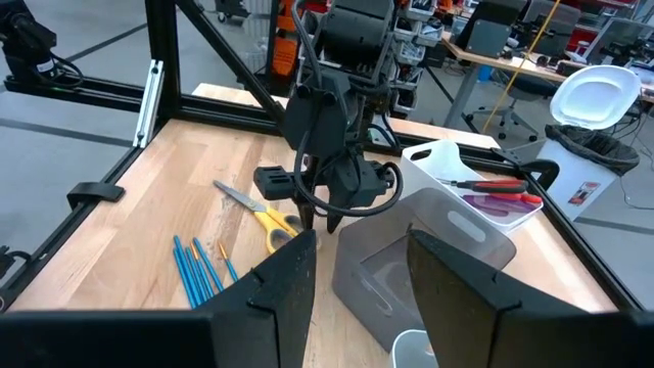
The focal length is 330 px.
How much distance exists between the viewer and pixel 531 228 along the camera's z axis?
57.5 centimetres

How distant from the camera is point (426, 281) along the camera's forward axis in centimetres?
8.8

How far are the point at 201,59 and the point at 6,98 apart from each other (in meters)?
1.409

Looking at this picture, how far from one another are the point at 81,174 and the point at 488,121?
129.46 inches

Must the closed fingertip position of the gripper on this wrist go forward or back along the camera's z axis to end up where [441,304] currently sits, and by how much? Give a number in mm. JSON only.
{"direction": "back", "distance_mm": 30}

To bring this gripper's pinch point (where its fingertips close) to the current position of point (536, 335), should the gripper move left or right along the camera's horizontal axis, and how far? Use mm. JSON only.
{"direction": "right", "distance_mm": 21}

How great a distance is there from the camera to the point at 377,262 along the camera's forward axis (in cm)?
44.3

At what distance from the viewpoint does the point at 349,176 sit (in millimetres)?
365

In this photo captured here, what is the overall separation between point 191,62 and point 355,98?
9.913 ft

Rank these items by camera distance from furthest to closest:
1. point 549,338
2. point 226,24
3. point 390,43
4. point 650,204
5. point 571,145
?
point 226,24, point 650,204, point 571,145, point 390,43, point 549,338

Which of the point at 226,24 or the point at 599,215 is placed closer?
the point at 599,215

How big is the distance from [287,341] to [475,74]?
2.836 m

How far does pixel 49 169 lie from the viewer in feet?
5.514

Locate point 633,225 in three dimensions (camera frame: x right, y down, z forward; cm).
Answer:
(216.5, 27.2, 231.7)

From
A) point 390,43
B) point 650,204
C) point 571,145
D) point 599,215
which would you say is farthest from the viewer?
point 650,204

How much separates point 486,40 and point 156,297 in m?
2.316

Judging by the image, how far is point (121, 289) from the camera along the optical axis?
345 millimetres

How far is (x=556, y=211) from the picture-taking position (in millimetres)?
607

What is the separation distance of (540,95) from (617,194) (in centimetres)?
103.1

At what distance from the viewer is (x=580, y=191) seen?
1.860 meters

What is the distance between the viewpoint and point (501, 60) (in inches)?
82.49

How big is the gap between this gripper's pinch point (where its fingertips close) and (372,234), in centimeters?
31.1

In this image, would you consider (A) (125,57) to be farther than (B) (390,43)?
Yes

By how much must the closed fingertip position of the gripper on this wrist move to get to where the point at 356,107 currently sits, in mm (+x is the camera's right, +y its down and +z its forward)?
(16, -95, 208)

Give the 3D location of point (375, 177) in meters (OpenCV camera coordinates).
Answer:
(0.054, -0.011, 0.378)

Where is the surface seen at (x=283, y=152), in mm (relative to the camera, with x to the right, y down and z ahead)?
(-83, -63, 613)

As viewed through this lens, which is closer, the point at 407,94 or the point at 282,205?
the point at 282,205
